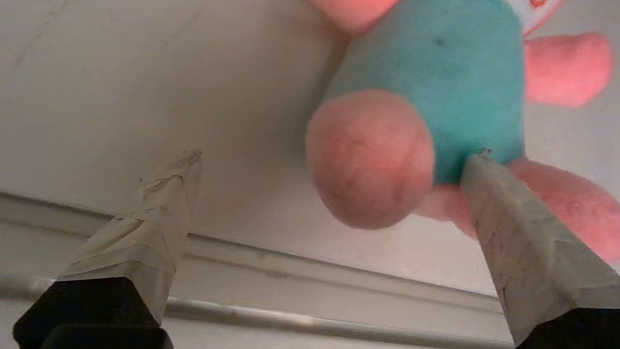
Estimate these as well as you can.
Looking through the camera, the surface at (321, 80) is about 22 cm away.
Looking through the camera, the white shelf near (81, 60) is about 16 cm away.
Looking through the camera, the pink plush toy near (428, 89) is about 16 cm away.
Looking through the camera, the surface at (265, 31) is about 20 cm away.
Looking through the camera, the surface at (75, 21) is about 16 cm away.
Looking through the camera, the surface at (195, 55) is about 18 cm away.
